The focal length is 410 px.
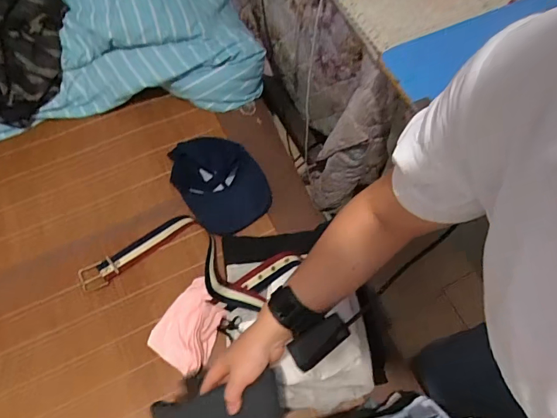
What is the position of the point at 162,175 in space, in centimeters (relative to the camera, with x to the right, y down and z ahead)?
(-25.2, -7.3, 90.6)

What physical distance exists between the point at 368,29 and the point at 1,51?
72.5 cm

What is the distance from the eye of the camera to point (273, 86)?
1.281 metres

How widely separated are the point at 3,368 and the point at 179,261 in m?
0.352

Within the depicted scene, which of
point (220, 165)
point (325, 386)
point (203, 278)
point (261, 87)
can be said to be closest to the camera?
point (325, 386)

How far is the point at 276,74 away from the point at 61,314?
862 millimetres

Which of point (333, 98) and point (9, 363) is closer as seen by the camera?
point (9, 363)

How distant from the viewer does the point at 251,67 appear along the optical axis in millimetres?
953

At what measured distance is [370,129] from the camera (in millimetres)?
812

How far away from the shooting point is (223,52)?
36.36 inches

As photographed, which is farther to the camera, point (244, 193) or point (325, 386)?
point (244, 193)

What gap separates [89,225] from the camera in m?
0.873

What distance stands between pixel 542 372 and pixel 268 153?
35.16 inches

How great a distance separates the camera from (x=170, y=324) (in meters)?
0.770

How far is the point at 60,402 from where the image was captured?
2.354 ft

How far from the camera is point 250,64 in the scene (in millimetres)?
947

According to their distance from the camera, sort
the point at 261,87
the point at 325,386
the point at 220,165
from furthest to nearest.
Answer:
the point at 261,87 → the point at 220,165 → the point at 325,386

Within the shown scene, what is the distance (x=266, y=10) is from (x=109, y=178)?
56.4cm

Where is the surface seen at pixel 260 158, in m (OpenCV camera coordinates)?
(-0.047, -0.134, 1.100)

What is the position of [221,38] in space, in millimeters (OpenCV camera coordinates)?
(-127, -380, 926)

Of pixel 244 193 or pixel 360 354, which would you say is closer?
pixel 360 354

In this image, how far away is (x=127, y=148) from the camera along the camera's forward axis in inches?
36.56

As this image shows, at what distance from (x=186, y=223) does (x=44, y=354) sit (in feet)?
1.130
